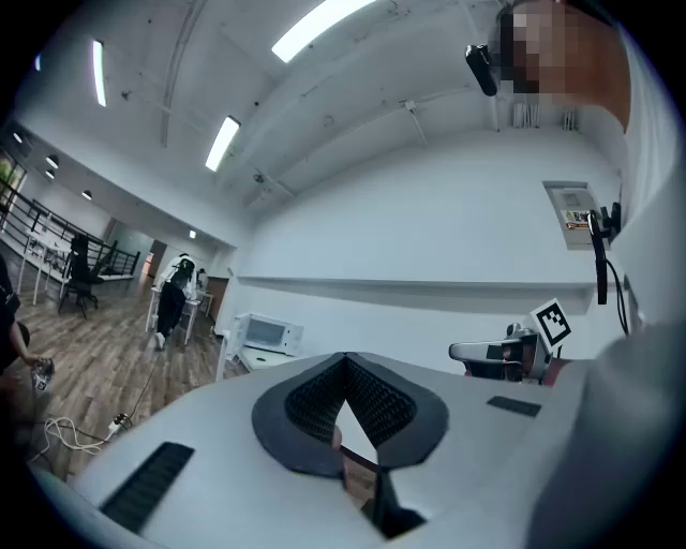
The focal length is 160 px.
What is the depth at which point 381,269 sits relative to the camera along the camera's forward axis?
1.106m

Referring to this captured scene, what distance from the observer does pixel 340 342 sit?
1206mm

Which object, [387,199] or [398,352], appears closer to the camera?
[398,352]

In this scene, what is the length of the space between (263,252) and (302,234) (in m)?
1.063

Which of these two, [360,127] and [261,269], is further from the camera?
[261,269]

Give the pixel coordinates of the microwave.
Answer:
(266,335)

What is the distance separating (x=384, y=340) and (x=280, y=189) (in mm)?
2653

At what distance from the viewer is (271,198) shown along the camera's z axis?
2.771 meters

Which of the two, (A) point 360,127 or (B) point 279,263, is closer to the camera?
(A) point 360,127

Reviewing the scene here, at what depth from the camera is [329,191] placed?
1.909 metres

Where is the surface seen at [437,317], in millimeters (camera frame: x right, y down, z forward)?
(551, 256, 853)

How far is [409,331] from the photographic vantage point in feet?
3.040

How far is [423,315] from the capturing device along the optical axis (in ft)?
2.981

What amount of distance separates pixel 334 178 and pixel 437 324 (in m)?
2.031

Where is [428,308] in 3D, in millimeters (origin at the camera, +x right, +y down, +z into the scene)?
(513, 207, 908)

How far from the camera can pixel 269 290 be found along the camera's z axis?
2.193 m

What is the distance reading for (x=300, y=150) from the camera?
6.161ft

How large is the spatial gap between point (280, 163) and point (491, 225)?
272.9 centimetres
